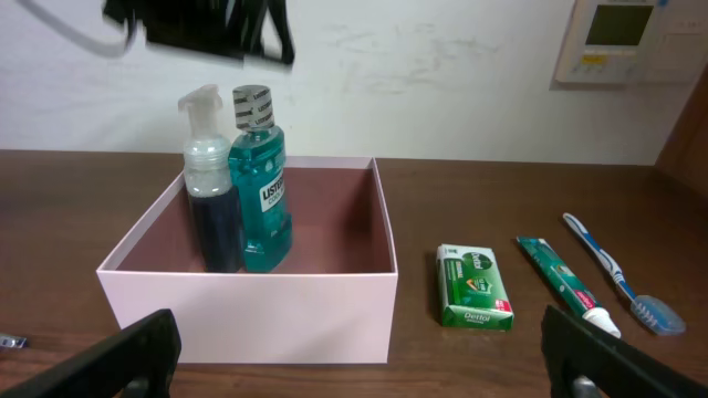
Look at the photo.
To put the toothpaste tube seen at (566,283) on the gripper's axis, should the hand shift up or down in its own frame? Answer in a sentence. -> In the tool frame, pointing straight at the toothpaste tube seen at (566,283) requires the gripper to move down.
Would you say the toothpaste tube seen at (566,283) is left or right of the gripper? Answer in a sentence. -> The toothpaste tube seen at (566,283) lies to the gripper's right.
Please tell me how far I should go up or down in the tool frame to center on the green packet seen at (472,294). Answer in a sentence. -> For the arm to point straight at the green packet seen at (472,294), its up/down shift in the tool frame is 132 millimeters down.
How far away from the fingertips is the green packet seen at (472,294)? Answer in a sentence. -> The distance separating the green packet seen at (472,294) from the fingertips is 242 millimeters.
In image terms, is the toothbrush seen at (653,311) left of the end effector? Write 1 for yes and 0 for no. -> 0
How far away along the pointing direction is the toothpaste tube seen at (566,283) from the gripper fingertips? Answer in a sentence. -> The toothpaste tube seen at (566,283) lies ahead of the gripper tips, along the gripper axis, by 201 millimeters.
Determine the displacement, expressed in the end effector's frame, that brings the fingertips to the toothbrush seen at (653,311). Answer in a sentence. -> The fingertips will meet the toothbrush seen at (653,311) after a gripper-frame move of 265 millimeters right, 150 millimeters down and 174 millimeters forward.
